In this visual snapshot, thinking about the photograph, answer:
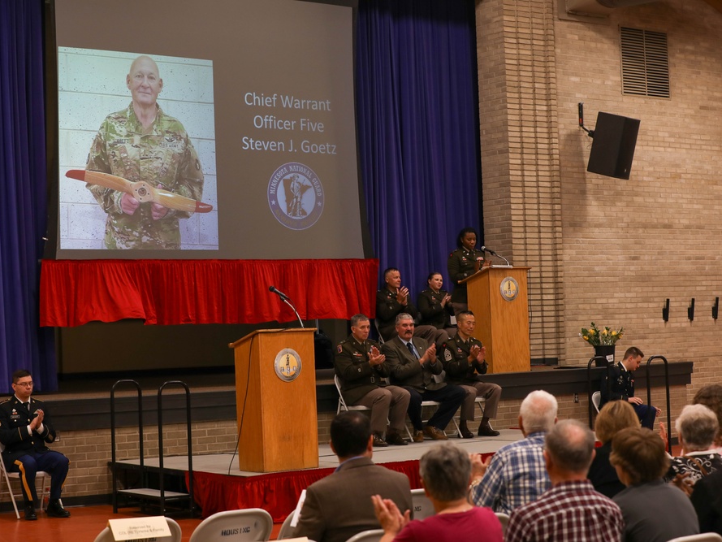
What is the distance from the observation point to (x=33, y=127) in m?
9.84

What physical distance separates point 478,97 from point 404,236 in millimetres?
2187

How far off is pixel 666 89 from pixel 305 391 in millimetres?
8226

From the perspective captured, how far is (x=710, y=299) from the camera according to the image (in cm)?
1376

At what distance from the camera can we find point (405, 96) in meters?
12.1

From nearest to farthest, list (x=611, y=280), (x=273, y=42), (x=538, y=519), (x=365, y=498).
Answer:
(x=538, y=519) < (x=365, y=498) < (x=273, y=42) < (x=611, y=280)

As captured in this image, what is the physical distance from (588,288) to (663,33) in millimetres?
3856

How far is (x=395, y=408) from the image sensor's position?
932 centimetres

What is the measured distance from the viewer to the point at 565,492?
3.18 metres

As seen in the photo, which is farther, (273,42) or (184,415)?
(273,42)

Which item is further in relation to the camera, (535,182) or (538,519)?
(535,182)

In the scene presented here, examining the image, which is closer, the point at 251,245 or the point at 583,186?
the point at 251,245

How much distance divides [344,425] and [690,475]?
157 centimetres

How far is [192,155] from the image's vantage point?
10.2 meters

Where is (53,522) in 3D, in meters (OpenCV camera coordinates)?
(-2.41, 1.97, 7.78)

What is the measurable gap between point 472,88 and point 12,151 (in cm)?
581

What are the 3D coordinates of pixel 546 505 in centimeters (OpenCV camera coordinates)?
(59, 74, 313)

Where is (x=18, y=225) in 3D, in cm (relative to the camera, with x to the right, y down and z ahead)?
(-334, -44, 967)

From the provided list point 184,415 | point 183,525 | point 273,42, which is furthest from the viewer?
point 273,42

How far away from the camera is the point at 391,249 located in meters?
12.0

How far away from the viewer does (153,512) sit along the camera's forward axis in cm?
799

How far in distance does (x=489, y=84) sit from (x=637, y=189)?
252 centimetres

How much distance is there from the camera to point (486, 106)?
1254 centimetres
